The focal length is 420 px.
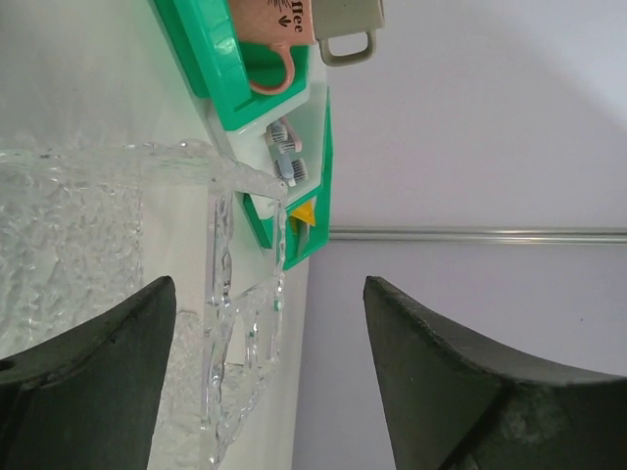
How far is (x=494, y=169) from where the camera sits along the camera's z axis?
82.7 cm

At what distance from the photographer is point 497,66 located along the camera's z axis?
63.2 centimetres

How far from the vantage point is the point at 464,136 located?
0.753 m

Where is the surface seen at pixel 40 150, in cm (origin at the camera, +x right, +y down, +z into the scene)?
(-10.3, -3.2, 14.9)

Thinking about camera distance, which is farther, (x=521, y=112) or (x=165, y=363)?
(x=521, y=112)

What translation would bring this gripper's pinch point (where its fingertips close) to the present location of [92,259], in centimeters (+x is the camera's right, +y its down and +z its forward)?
(-8.4, -0.7, 3.2)

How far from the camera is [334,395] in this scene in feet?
2.789

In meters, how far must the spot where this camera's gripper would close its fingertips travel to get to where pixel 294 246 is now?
0.329

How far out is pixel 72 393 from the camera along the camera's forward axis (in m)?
0.069

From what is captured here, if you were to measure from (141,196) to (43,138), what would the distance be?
7.6 cm

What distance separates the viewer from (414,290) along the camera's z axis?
0.977m

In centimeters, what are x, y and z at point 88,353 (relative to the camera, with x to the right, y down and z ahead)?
(-4.4, 2.3, 7.8)

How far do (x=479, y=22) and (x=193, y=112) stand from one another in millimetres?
456

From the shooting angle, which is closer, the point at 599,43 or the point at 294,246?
the point at 294,246

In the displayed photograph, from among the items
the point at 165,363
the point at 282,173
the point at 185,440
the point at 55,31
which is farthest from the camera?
the point at 282,173

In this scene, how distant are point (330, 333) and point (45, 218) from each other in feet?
2.642

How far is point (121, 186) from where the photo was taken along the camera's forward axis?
0.204 metres

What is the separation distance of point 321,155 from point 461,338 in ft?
1.138

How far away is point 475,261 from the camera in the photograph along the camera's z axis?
97.7 cm

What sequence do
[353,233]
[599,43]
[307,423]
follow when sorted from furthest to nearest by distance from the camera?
[353,233]
[307,423]
[599,43]

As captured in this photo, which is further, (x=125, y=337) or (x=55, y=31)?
(x=55, y=31)

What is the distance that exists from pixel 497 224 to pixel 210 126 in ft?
2.715

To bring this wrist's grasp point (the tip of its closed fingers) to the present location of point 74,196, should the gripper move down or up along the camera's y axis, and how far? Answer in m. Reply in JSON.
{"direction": "up", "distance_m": 0.035}

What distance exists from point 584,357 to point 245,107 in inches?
34.37

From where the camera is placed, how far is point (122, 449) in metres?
0.093

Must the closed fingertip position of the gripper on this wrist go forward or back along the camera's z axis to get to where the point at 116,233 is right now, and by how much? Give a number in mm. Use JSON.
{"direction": "forward", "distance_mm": 51}

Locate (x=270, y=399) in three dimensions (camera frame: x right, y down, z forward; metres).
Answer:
(-0.059, 0.224, 0.571)
